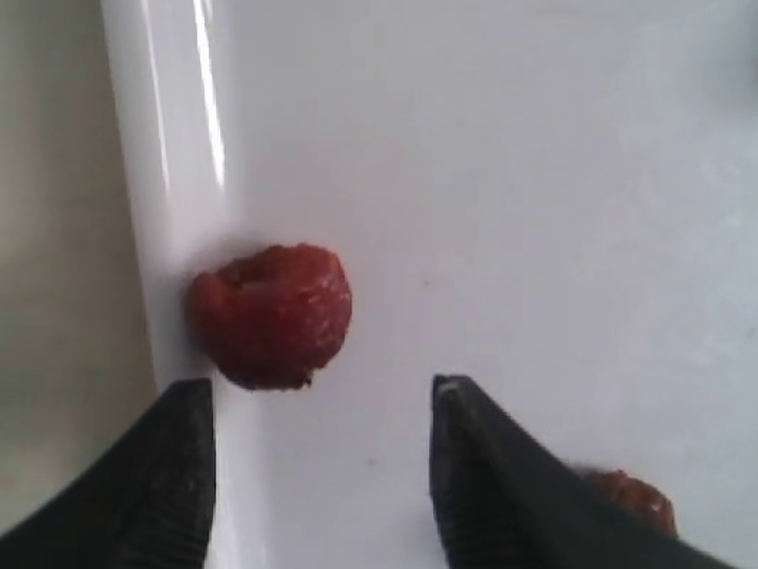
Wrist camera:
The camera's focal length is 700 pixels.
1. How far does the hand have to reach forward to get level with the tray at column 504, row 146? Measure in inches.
1.4 in
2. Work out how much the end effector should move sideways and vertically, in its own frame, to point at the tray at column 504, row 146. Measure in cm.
right: 3.6 cm; up: 4.1 cm
